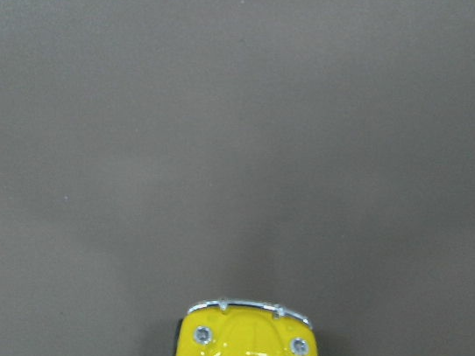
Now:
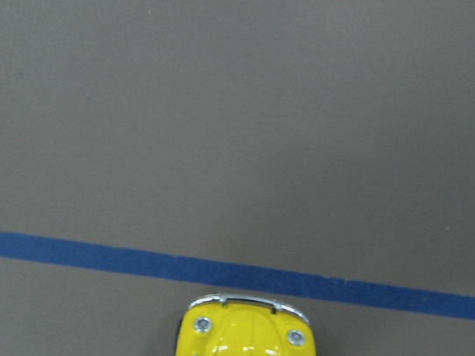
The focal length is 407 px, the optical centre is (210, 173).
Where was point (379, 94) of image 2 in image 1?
[396, 298]
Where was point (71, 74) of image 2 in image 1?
[106, 309]
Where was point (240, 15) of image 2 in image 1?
[256, 236]
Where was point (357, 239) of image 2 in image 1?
out of view
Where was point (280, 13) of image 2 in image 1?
[295, 230]
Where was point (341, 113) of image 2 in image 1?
[360, 320]
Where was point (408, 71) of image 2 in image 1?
[426, 272]
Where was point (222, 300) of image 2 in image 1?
moved
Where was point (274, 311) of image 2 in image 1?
moved
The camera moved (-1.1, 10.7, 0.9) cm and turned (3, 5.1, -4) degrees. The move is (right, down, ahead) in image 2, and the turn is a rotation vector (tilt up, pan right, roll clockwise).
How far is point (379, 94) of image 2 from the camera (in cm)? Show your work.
Match in image 1: (396, 298)
Lens distortion: small
Corrected for the turn = (396, 298) rotated by (-3, -5.1, 4) degrees = (347, 328)
Disparity in y = 328 − 94 = 234 px
Pixels from centre = 328 − 173 = 155 px
Depth = (focal length × move down − pixels from centre × move ahead) / disparity = (407 × 10.7 − 155 × 0.9) / 234 = (4354.9 − 139.5) / 234 = 4215.4 / 234 = 18.0 cm
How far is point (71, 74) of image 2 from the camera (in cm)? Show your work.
Match in image 1: (106, 309)
Lens distortion: small
Corrected for the turn = (106, 309) rotated by (-3, -5.1, 4) degrees = (53, 328)
Disparity in y = 328 − 74 = 254 px
Pixels from centre = 328 − 173 = 155 px
Depth = (focal length × move down − pixels from centre × move ahead) / disparity = (407 × 10.7 − 155 × 0.9) / 254 = (4354.9 − 139.5) / 254 = 4215.4 / 254 = 16.6 cm
